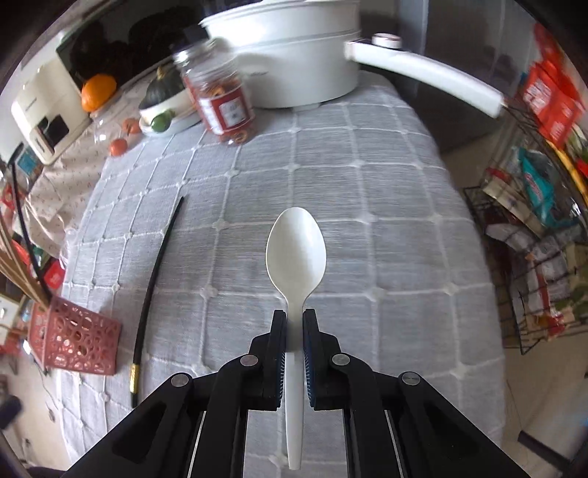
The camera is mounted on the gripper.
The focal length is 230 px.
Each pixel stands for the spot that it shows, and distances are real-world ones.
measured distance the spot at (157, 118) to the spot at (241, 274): 26.2 centimetres
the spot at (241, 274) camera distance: 19.4 centimetres
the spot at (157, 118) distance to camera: 23.0 centimetres
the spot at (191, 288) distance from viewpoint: 19.6 centimetres
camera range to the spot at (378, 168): 21.7 centimetres
